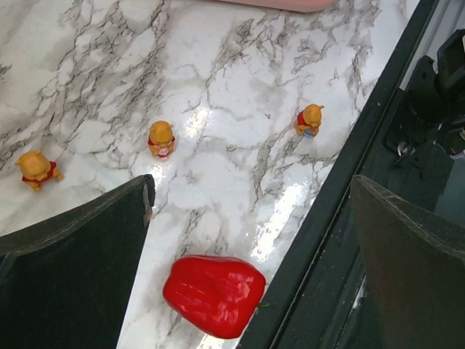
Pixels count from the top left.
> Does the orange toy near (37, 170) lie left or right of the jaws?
Left.
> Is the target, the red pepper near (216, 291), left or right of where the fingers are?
Left.
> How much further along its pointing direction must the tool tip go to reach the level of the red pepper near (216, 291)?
Approx. 1.5 cm.
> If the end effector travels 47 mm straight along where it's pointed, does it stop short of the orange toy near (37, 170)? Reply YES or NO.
YES.
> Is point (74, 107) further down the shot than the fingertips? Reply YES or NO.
NO.
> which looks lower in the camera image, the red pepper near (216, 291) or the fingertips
The red pepper near (216, 291).
